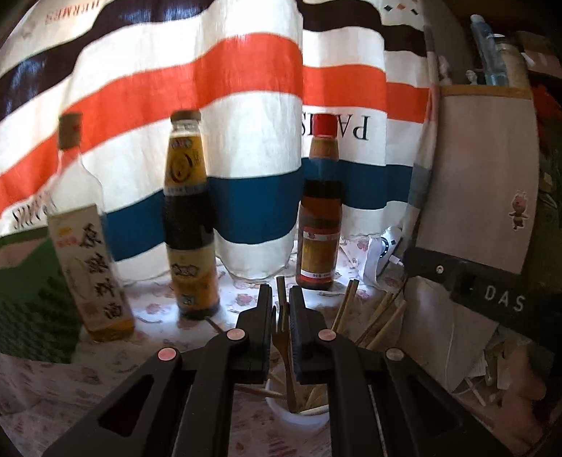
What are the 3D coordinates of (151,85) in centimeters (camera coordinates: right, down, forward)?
(-13.6, -15.4, 17.2)

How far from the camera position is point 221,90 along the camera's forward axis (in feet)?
0.570

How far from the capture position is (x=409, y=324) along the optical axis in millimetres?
342

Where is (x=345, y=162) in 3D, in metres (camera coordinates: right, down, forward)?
(0.089, -0.092, 0.291)

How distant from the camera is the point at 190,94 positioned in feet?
0.643

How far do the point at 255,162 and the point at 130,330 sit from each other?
0.804 ft

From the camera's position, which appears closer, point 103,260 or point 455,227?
point 103,260

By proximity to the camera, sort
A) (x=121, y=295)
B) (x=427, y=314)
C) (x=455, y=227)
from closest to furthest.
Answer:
(x=121, y=295) → (x=455, y=227) → (x=427, y=314)

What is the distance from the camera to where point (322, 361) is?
2.64 inches

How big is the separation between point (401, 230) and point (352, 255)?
10.6cm

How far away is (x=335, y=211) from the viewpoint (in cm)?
31.0

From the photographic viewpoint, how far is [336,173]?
0.977 feet

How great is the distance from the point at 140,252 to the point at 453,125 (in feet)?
1.551

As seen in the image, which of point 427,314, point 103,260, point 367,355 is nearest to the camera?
point 367,355

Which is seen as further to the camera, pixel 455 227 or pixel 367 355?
pixel 455 227

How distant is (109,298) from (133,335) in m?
0.060

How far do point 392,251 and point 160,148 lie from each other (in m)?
0.379

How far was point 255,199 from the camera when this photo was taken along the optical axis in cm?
20.5

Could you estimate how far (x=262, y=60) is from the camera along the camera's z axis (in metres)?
0.159

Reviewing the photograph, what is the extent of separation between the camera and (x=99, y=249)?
0.548ft

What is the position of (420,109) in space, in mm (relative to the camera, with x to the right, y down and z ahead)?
(221, -189, 265)

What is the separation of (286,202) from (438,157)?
26.0cm

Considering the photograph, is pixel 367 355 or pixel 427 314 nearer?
pixel 367 355
